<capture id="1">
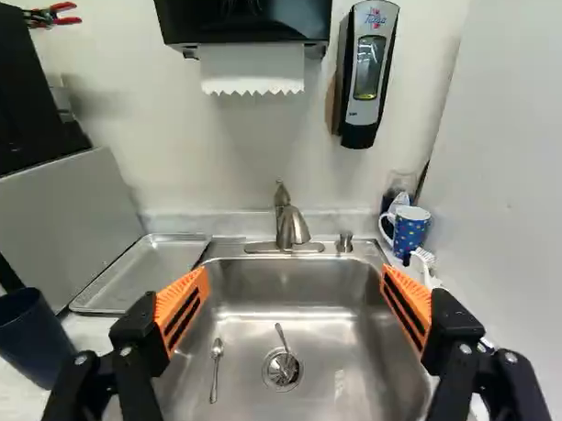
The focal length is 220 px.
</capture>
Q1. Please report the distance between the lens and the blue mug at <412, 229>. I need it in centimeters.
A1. 58.4cm

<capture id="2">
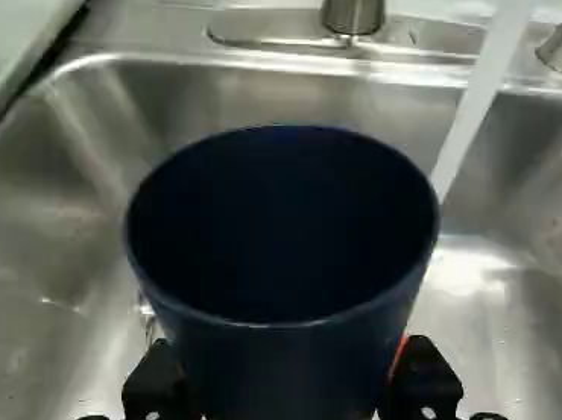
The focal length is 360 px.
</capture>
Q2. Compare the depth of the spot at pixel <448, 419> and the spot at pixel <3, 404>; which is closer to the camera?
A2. The spot at pixel <448, 419>

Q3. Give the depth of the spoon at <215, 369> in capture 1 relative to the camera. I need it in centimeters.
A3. 58.3cm

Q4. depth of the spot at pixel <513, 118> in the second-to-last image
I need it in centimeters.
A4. 35.8cm

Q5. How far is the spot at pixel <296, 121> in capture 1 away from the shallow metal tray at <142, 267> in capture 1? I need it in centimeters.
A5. 62.6cm

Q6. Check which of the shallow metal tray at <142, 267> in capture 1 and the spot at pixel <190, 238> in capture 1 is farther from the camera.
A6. The spot at pixel <190, 238> in capture 1

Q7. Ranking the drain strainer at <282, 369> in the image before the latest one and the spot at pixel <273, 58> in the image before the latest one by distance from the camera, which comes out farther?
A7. The drain strainer at <282, 369> in the image before the latest one

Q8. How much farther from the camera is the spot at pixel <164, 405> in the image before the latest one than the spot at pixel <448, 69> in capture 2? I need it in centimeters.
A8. 14.5cm

